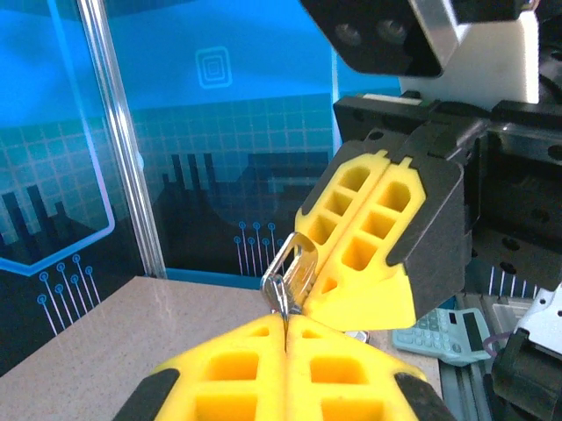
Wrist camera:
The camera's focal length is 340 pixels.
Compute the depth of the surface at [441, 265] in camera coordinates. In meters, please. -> Looks like 0.117 meters.
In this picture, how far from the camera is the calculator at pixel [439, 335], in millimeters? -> About 554 millimeters.
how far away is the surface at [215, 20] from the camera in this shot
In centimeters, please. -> 65.0 centimeters from the camera.
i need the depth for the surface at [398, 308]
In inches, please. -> Looks like 4.5 inches.
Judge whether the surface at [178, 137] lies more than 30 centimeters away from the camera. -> yes
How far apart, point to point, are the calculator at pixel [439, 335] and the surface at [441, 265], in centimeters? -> Around 51.7 centimeters, point to point.
